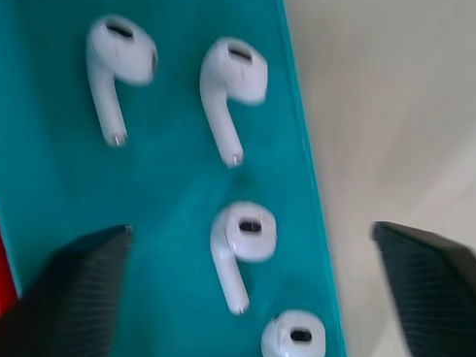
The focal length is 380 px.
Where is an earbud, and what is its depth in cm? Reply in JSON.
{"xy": [234, 71], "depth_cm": 10.9}
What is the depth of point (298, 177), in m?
0.128
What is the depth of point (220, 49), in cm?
10.9
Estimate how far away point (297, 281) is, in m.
0.133
